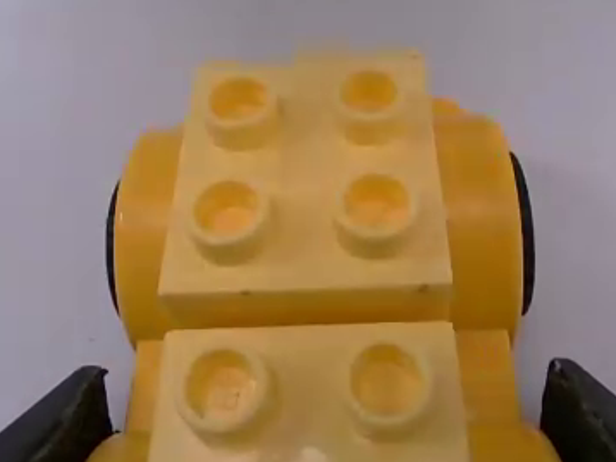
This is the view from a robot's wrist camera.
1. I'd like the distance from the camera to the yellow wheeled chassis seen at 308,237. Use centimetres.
about 7.4 centimeters
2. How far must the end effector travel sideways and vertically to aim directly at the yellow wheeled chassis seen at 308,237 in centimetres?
0.2 centimeters to the left / 3.2 centimeters up
